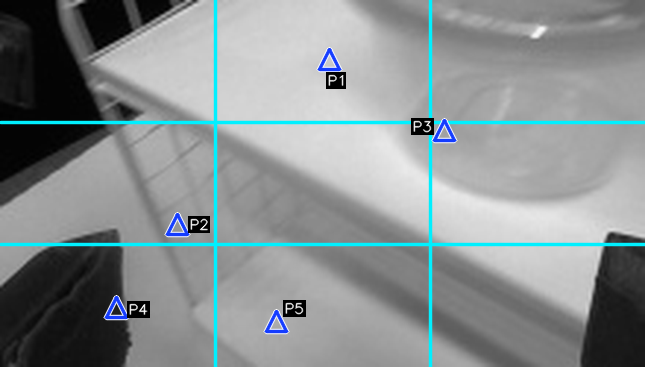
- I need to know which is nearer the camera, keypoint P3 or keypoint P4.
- Keypoint P4
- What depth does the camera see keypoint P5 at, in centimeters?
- Approximately 40 centimeters
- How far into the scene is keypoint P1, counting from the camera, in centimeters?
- Approximately 27 centimeters
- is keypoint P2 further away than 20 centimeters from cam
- Yep
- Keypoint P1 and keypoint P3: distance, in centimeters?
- Approximately 7 centimeters
